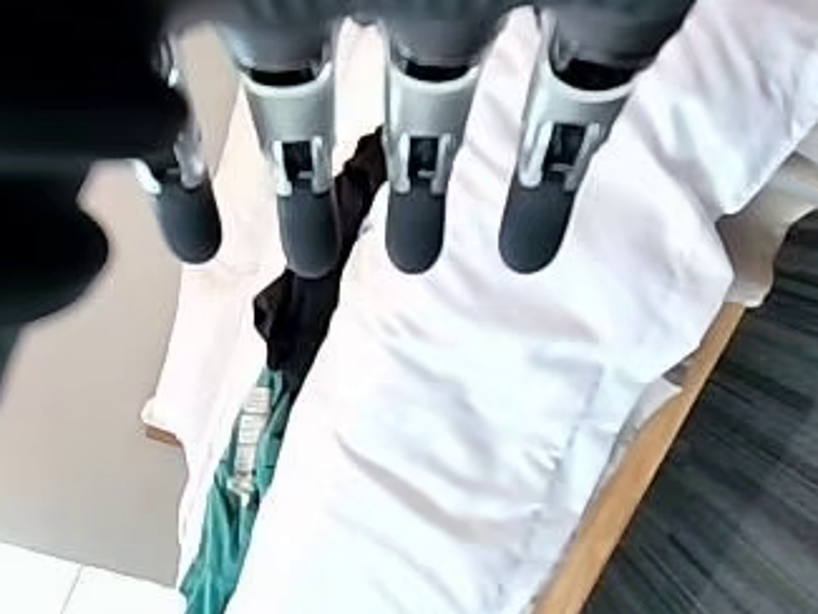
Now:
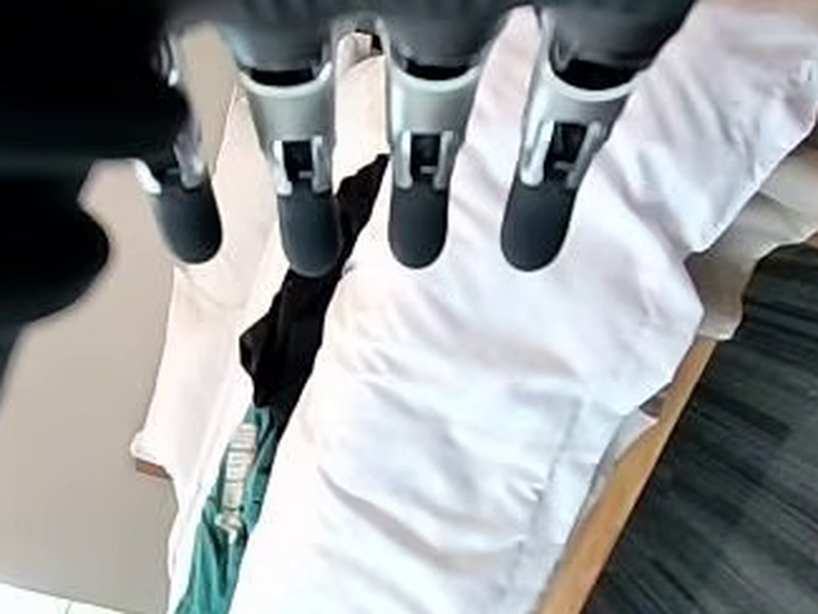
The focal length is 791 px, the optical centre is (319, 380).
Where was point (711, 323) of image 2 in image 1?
[740, 289]
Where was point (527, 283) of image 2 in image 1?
hidden
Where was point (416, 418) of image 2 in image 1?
[434, 383]
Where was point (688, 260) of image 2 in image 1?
[719, 222]
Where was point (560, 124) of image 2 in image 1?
on the gripper
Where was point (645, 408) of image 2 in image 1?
[669, 376]
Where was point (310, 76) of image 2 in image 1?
on the gripper
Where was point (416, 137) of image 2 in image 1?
on the gripper
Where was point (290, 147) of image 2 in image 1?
on the gripper
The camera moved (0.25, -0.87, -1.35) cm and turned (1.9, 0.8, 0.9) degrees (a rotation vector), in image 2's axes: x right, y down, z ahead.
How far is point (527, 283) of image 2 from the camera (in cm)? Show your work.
Same point in image 1: hidden, so can't triangulate
Depth ≈ 61.5 cm
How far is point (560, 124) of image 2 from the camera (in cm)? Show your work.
Same point in image 1: it moves with the camera, so can't triangulate
Depth ≈ 12.6 cm
